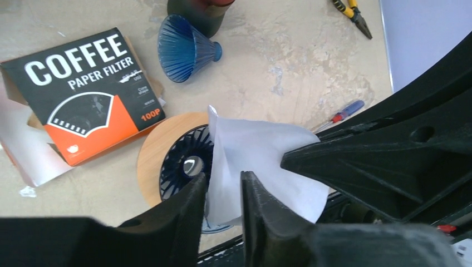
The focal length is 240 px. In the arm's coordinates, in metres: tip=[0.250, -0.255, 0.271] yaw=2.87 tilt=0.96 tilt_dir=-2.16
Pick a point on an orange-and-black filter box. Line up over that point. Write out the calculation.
Orange-and-black filter box: at (80, 82)
Going straight down, the gripper lands at: (221, 173)
Offset right in the image ≈ -0.113 m
Offset up in the image ≈ 0.095 m
Image right, in the arm's axes = (cos(yaw), sin(yaw)) = (cos(2.87), sin(2.87)) = (-0.963, 0.268)
Image up, in the arm's axes = (-sin(yaw), cos(yaw)) = (-0.268, -0.963)
Move = offset right · image right + offset up · image up = -0.113 · (-0.963, 0.268) + 0.095 · (-0.268, -0.963) = (0.083, -0.122) m
New position = tip + move = (0.250, -0.255) + (0.083, -0.122) = (0.333, -0.377) m
Length of the move = √(0.083² + (-0.122)²) = 0.148 m
Lined up before moving (within 0.02 m)? 0.148 ≥ 0.02, so no
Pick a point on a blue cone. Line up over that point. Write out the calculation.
Blue cone: at (187, 51)
Going straight down, the gripper lands at: (221, 173)
Offset right in the image ≈ 0.026 m (measured parallel to the ground, though from here the point appears left of the landing spot)
Offset up in the image ≈ 0.171 m
Image right, in the arm's axes = (cos(yaw), sin(yaw)) = (cos(2.87), sin(2.87)) = (-0.963, 0.268)
Image up, in the arm's axes = (-sin(yaw), cos(yaw)) = (-0.268, -0.963)
Move = offset right · image right + offset up · image up = 0.026 · (-0.963, 0.268) + 0.171 · (-0.268, -0.963) = (-0.071, -0.158) m
New position = tip + move = (0.250, -0.255) + (-0.071, -0.158) = (0.179, -0.413) m
Length of the move = √((-0.071)² + (-0.158)²) = 0.173 m
Lined up before moving (within 0.02 m)? 0.173 ≥ 0.02, so no
